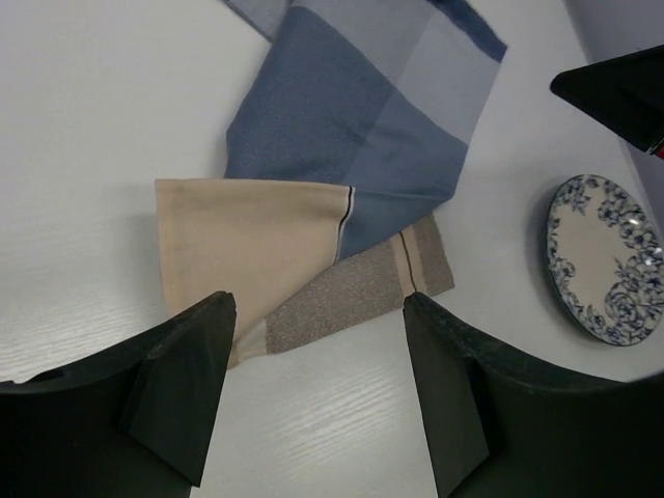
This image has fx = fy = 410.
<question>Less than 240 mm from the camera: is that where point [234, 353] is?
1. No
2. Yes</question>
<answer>1</answer>
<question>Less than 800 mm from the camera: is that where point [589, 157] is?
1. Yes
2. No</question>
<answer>1</answer>
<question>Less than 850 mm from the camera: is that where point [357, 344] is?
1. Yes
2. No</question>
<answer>1</answer>
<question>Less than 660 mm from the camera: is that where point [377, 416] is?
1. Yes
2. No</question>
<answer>1</answer>
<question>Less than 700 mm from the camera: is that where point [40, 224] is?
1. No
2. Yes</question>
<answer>2</answer>
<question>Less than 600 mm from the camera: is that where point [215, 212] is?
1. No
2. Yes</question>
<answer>2</answer>
